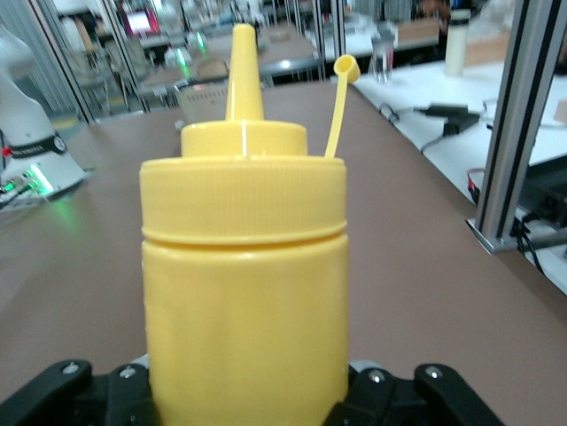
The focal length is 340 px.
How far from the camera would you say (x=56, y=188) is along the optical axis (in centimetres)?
94.9

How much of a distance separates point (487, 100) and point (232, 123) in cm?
122.6

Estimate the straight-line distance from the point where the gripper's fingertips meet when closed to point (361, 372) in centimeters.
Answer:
6.4

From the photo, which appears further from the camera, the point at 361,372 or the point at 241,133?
the point at 361,372

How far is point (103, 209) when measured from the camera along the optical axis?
84.7cm

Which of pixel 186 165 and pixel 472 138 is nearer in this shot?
pixel 186 165

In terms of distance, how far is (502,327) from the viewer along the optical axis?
1.376 feet

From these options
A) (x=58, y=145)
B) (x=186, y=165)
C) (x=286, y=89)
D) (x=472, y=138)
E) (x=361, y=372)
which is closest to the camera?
(x=186, y=165)

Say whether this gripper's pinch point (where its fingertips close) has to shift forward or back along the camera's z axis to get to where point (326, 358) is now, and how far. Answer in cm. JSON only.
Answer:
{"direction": "back", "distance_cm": 8.6}

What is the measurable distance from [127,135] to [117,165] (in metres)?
0.313

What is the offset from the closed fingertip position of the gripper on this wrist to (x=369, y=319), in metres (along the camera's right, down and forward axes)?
(0.124, 0.081, 0.298)

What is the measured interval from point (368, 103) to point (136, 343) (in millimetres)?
1055

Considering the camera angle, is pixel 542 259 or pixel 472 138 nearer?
pixel 542 259

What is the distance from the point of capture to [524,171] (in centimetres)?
47.8

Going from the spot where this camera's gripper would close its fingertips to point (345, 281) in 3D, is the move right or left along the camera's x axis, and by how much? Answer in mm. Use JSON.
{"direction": "right", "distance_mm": 26}

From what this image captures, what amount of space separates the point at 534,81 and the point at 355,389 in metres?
0.469

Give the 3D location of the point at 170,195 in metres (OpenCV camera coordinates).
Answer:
(-0.024, -0.004, 0.072)

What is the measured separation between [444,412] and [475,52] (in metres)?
1.663

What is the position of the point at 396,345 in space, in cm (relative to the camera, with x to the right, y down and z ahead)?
(13.7, 16.3, 42.4)

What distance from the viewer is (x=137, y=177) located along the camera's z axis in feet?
3.205

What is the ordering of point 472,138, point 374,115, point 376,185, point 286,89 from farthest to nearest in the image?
point 286,89, point 374,115, point 472,138, point 376,185

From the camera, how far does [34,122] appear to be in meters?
0.885

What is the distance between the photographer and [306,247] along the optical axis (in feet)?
0.241

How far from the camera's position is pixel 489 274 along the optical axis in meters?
0.492

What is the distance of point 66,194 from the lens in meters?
0.953

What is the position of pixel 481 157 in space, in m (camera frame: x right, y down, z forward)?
(0.446, -0.130, 0.776)

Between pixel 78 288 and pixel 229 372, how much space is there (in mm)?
655
